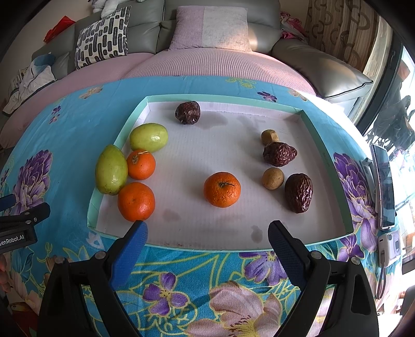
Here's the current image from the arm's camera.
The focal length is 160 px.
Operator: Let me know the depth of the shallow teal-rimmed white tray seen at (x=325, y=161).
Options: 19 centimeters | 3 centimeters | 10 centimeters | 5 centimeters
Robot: 19 centimeters
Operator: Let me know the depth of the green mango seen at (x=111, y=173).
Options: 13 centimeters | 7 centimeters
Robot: 13 centimeters
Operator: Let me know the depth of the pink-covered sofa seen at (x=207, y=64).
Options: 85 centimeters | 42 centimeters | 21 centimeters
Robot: 42 centimeters
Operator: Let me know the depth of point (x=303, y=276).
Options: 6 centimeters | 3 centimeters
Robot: 6 centimeters
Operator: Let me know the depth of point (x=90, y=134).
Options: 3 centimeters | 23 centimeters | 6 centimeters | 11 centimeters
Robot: 23 centimeters
